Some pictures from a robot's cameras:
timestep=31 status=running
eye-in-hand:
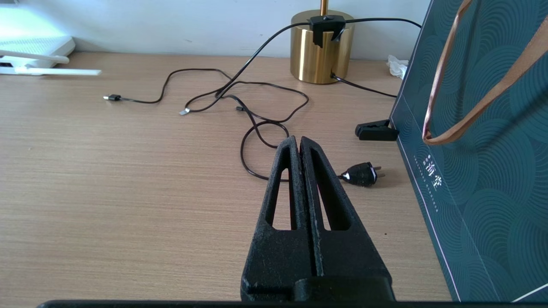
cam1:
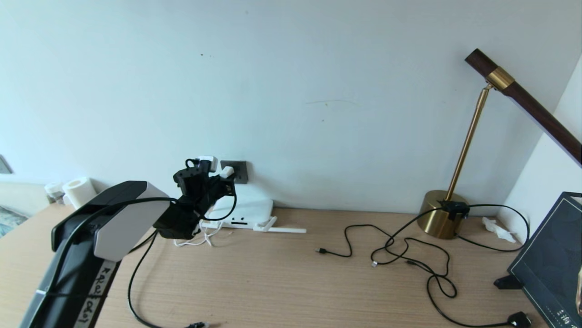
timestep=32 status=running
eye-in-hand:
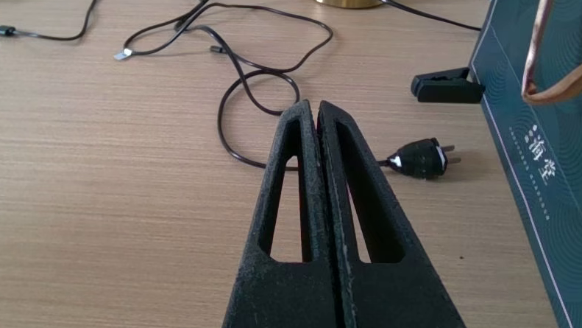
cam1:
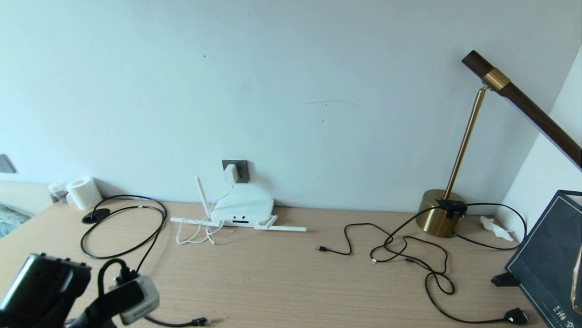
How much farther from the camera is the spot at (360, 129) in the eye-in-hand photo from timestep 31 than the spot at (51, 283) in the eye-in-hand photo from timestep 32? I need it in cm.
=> 11.4
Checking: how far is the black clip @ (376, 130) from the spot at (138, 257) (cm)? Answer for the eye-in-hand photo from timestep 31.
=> 36.5
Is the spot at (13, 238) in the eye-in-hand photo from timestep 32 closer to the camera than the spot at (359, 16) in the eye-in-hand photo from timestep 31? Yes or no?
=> yes
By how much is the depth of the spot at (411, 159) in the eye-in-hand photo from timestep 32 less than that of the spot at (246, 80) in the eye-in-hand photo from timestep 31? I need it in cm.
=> 19.7
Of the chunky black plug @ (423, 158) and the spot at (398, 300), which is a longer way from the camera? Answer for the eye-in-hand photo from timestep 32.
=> chunky black plug @ (423, 158)
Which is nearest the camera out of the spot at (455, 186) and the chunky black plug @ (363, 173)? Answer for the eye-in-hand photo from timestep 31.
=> spot at (455, 186)
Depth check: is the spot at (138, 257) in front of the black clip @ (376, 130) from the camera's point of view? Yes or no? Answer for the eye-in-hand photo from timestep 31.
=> yes
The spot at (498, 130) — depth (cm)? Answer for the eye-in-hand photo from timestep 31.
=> 22.7
